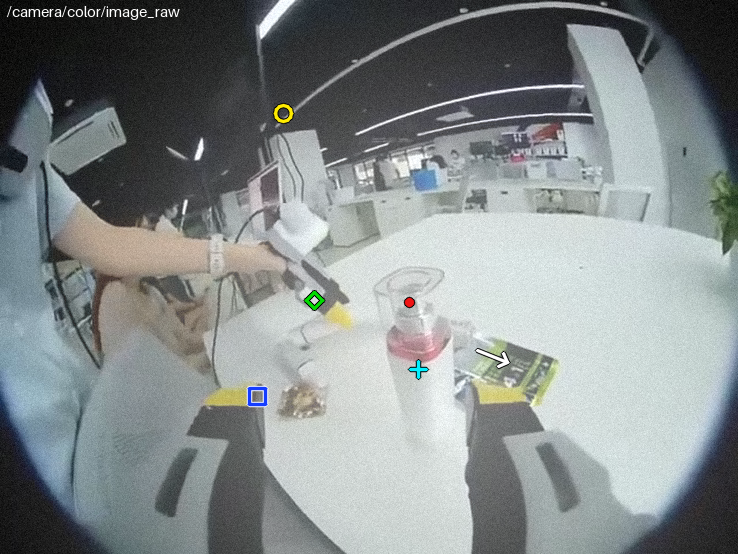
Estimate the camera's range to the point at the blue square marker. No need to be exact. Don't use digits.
ninety-one millimetres
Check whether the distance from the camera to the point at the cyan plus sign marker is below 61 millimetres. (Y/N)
N
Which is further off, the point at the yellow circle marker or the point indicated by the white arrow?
the point at the yellow circle marker
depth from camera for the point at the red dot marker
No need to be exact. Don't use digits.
one hundred forty-one millimetres
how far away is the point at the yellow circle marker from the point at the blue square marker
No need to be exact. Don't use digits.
four thousand five hundred fifty-one millimetres
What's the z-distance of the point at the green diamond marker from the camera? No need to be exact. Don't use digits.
three hundred thirty-five millimetres
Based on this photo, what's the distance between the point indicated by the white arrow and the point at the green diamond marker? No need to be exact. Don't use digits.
two hundred sixty-seven millimetres
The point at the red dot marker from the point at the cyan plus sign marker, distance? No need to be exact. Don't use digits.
forty-four millimetres
